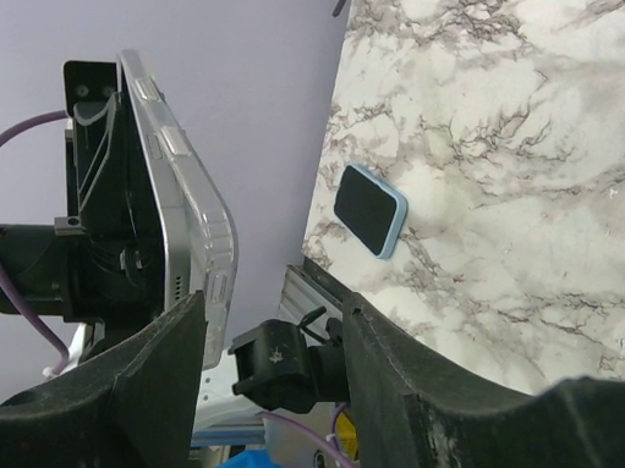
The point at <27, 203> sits 64.7 cm from the camera.
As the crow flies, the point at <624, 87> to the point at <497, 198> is 12.0 cm.
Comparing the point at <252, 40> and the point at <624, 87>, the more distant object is the point at <252, 40>.
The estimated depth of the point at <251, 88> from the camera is 72.5 cm.
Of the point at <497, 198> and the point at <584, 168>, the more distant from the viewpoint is the point at <497, 198>.
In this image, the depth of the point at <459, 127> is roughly 46.0 cm.
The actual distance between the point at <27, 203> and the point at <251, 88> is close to 36.1 cm.
